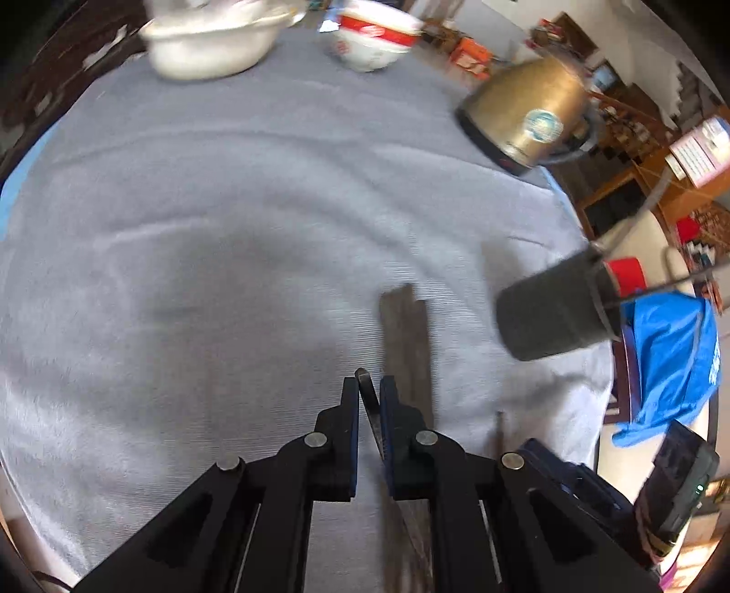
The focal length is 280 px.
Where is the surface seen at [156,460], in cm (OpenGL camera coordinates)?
(-11.4, -8.1, -10.7)

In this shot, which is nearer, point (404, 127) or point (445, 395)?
point (445, 395)

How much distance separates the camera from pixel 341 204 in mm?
201

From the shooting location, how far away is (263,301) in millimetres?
159

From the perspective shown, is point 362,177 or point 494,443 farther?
point 362,177

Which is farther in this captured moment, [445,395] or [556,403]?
[556,403]

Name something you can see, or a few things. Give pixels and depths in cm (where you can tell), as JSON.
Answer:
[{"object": "gold electric kettle", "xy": [524, 119], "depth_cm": 25.8}, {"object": "red-and-white bowl", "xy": [369, 41]}, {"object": "blue cloth", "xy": [666, 360]}]

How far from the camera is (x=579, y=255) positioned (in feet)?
0.535

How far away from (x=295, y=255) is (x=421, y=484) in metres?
0.152

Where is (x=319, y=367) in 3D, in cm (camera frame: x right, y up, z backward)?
(-2.6, -3.2, -16.1)

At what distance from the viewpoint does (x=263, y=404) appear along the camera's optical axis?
142 millimetres

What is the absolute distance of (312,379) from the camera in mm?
157

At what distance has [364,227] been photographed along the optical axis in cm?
20.2

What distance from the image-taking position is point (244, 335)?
0.492 feet

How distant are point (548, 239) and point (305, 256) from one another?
340 mm

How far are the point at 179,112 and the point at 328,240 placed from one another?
20.8 cm

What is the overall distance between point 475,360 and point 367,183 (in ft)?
0.554

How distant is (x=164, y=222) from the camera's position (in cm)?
14.6
